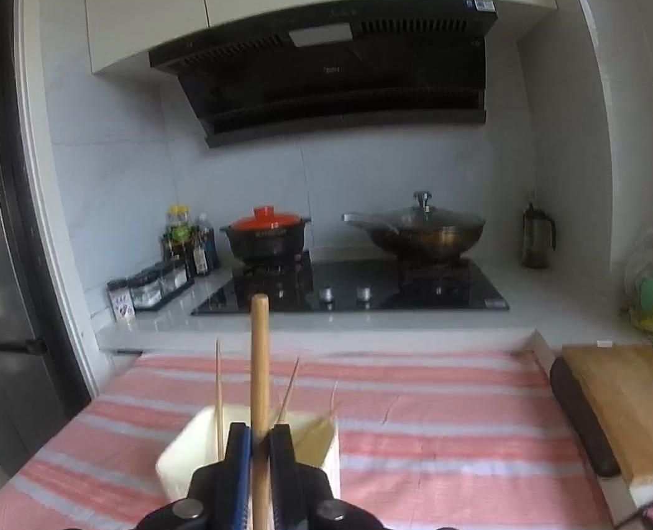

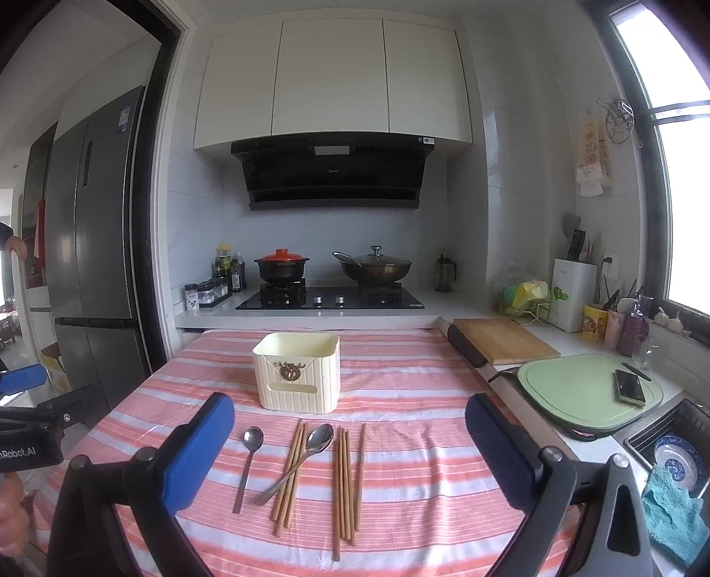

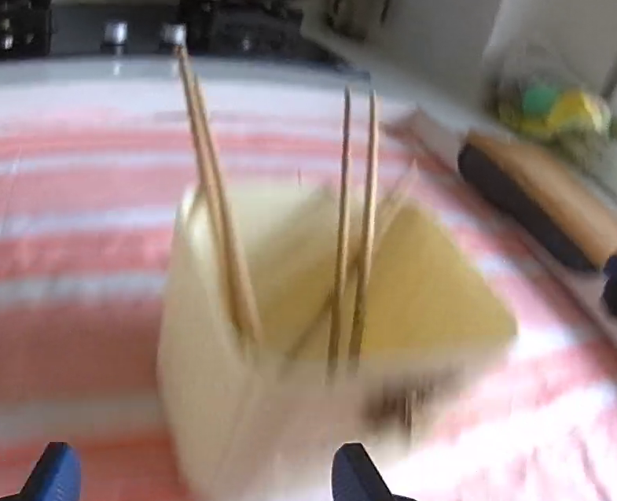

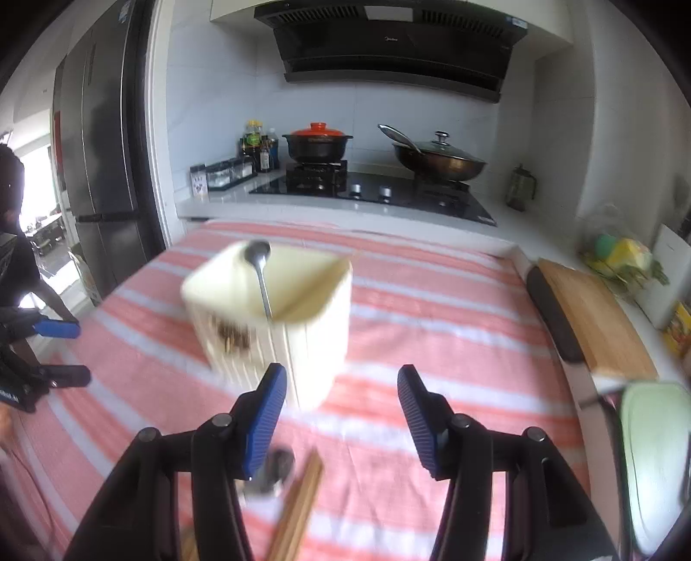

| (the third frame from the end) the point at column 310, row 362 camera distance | 486 mm |
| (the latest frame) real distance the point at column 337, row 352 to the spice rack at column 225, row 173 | 833 mm |
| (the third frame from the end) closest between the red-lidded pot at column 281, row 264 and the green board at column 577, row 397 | The green board |
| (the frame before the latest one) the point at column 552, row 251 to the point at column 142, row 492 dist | 549 mm |
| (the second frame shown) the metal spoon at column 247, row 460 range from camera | 364 mm |
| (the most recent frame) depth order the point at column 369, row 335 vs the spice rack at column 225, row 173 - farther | The spice rack at column 225, row 173 |
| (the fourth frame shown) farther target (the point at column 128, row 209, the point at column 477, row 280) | The point at column 128, row 209 |
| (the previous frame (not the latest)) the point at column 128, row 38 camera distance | 654 mm |
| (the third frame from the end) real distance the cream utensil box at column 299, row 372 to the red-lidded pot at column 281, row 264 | 766 mm |
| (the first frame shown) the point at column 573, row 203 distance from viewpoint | 874 mm |
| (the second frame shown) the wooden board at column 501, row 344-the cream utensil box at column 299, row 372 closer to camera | The cream utensil box |
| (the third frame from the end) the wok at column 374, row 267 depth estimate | 1132 mm |
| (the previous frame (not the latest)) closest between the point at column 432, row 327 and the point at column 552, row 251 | The point at column 432, row 327 |
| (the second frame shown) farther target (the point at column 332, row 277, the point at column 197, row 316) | The point at column 332, row 277 |
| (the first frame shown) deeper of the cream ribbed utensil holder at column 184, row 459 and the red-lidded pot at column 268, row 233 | The red-lidded pot |
